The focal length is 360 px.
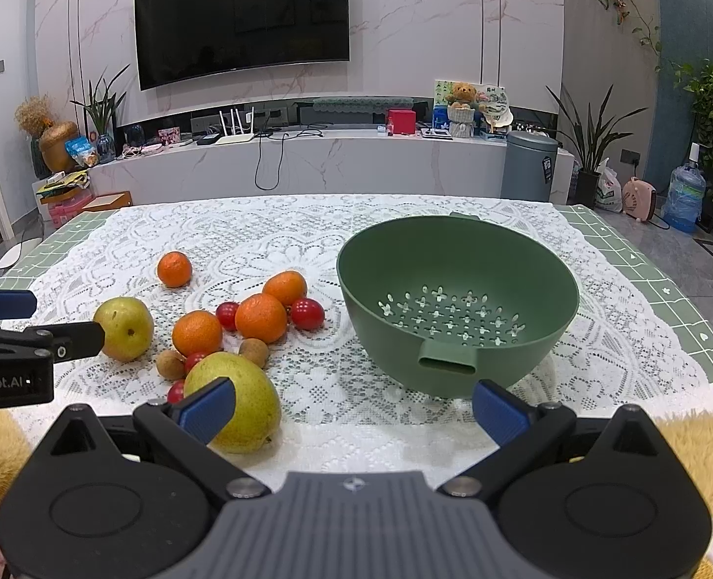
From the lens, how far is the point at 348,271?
1.011 feet

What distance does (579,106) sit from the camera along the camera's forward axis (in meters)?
1.675

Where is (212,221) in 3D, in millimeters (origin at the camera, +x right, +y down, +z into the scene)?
(-240, -114, 577)

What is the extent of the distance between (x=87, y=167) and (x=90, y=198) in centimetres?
21.2

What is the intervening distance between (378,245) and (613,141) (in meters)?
2.307

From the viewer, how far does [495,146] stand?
163.7 cm

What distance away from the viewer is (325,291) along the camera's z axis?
1.303 feet

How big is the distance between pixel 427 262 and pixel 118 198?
2.045m

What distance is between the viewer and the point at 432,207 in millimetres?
604

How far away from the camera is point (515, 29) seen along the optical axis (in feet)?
4.890

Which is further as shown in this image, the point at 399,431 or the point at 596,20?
the point at 596,20

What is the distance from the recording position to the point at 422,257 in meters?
0.372

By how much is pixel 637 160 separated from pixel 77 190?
3549 millimetres

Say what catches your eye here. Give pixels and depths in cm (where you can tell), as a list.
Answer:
- TV console [312,160]: 173.0 cm
- yellow furry cover [705,435]
- bin [528,165]: 145.6 cm
- empty green colander bowl [459,302]: 37.3 cm

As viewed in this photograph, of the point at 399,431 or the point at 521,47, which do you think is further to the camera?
the point at 521,47

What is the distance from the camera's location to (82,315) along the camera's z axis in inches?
14.39

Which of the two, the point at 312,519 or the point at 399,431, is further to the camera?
the point at 399,431

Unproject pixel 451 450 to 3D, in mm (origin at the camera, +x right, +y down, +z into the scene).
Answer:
(67, 112, 234)
